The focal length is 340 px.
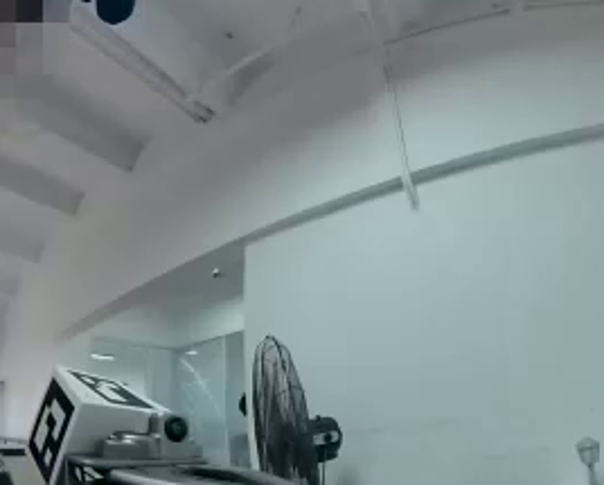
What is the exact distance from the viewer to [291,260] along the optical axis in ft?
5.830

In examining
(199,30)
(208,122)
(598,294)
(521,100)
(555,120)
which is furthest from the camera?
(208,122)

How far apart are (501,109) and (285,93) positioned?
1424 mm

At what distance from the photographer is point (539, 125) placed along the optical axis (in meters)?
1.213

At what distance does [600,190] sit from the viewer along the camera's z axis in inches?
39.68

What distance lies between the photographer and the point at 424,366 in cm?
116.7

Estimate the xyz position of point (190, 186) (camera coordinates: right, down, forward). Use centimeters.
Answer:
(-79.0, -40.3, 254.8)

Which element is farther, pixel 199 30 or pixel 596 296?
pixel 199 30

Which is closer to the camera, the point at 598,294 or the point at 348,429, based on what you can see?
the point at 598,294

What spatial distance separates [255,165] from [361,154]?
0.734m

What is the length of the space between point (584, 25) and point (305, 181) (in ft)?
5.528

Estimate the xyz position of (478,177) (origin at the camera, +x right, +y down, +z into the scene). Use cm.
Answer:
(73.5, -31.1, 134.6)

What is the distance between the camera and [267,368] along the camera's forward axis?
44.32 inches

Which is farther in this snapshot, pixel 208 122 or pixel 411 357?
pixel 208 122

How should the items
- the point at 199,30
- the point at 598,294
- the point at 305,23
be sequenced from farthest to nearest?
the point at 199,30 > the point at 305,23 > the point at 598,294

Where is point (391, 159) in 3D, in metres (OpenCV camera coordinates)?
(0.398, -0.402, 1.585)

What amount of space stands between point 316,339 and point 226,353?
50.63 inches

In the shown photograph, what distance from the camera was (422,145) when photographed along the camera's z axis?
1.514 meters

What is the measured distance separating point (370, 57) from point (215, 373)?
94.56 inches

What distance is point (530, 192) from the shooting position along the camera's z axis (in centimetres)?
117.9

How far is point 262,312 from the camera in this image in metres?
1.768

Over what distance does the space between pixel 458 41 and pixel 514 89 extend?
1.703ft

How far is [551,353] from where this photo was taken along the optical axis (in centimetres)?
90.5
